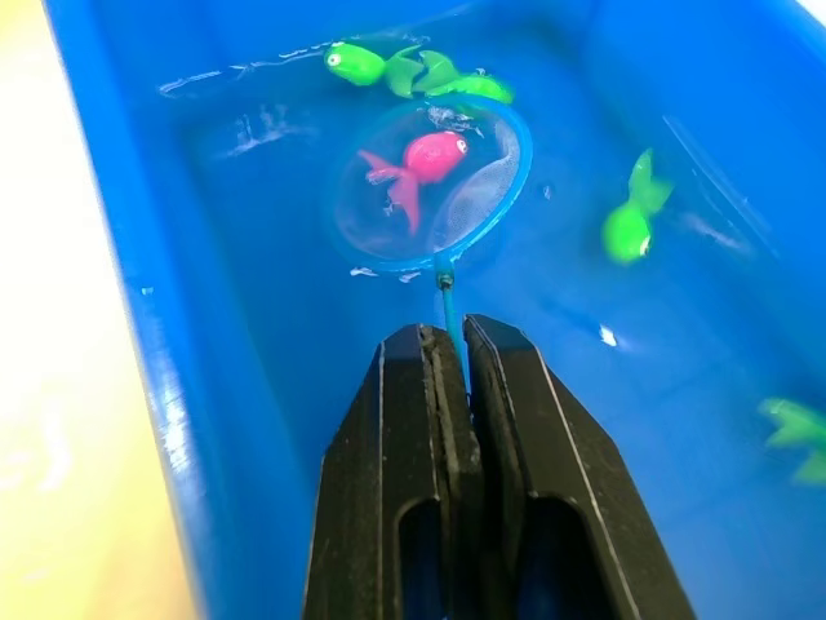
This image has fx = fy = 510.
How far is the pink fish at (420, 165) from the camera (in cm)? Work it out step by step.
Actual size ≈ 3.0 cm
Opposite edges: (388, 191), (458, 136)
Size in pixels = √((458 - 388)² + (191 - 136)²) = 89 px
Distance from the camera = focal length · actual size / size in pixels = 510 · 3.0 / 89 = 17.2 cm
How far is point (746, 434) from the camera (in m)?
0.147
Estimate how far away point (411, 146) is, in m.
0.170
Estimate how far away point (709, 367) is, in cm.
15.6
